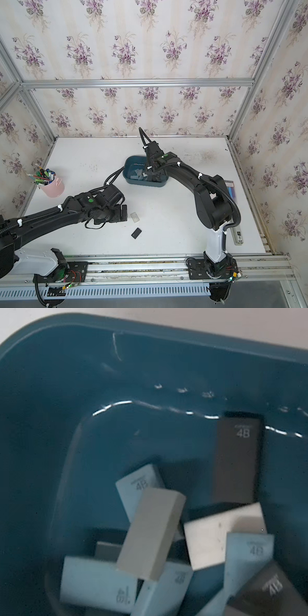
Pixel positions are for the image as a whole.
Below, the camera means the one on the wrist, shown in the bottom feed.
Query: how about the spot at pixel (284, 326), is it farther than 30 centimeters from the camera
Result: No
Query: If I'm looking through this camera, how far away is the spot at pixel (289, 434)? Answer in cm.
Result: Roughly 18.8 centimeters
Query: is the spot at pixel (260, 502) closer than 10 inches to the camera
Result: Yes
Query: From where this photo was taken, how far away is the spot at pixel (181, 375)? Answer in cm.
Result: Roughly 18.9 centimeters
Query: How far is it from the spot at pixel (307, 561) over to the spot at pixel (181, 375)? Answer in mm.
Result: Roughly 115 millimeters
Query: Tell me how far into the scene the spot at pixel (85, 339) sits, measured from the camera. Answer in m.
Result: Roughly 0.192 meters
